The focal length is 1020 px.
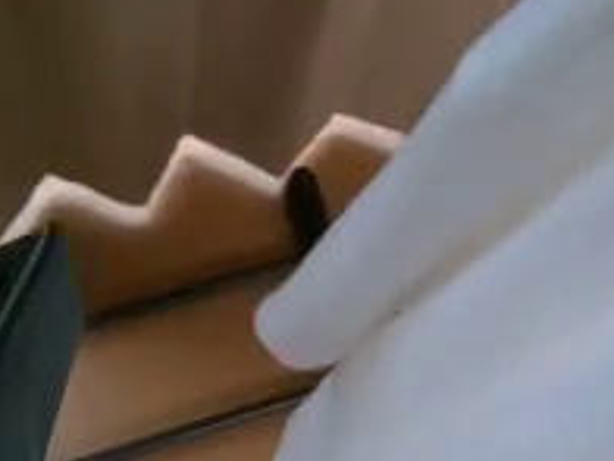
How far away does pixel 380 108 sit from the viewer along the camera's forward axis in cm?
133.9

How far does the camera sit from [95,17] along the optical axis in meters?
0.902

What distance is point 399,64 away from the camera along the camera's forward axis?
4.082ft

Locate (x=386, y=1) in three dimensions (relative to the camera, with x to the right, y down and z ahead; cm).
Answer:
(8.9, -25.2, 114.8)

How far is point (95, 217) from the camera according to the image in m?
1.307

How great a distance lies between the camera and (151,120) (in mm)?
1139

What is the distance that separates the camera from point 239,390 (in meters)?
1.255

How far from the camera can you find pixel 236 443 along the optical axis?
123.2cm

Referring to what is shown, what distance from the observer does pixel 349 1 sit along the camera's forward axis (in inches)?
41.17

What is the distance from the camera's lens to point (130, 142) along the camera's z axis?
114.8 cm

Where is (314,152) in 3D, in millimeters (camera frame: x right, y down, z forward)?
(11, -102, 1376)

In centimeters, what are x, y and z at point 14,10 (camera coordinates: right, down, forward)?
(-25.0, -18.6, 91.0)
